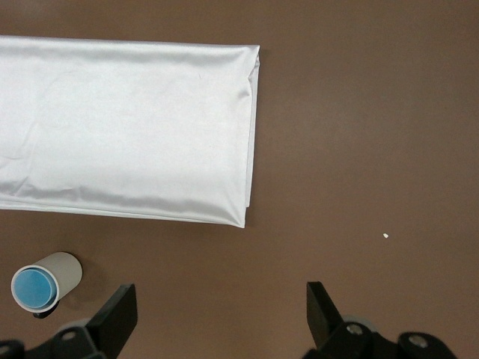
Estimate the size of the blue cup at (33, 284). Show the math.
Actual size ~ 7.9 cm
Opposite edges: (25, 269), (44, 306)
Size in pixels = sqrt((44 - 25)**2 + (306 - 269)**2) = 42 px
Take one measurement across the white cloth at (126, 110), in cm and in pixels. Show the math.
Actual size ~ 34.5 cm
Opposite edges: (123, 216), (129, 42)
Size in pixels = sqrt((129 - 123)**2 + (216 - 42)**2) = 174 px
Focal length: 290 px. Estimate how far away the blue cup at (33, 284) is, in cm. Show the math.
Depth = focal length * actual size / size in pixels = 290 * 7.9 / 42 = 54.5 cm
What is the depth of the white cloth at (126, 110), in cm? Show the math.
Depth = focal length * actual size / size in pixels = 290 * 34.5 / 174 = 57.5 cm
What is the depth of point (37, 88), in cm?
58.5
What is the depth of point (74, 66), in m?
0.575
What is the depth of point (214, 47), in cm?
55.1
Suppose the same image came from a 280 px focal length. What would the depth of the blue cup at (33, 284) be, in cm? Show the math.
Depth = focal length * actual size / size in pixels = 280 * 7.9 / 42 = 52.7 cm
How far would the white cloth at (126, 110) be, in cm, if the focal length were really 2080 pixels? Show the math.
Depth = focal length * actual size / size in pixels = 2080 * 34.5 / 174 = 412.4 cm
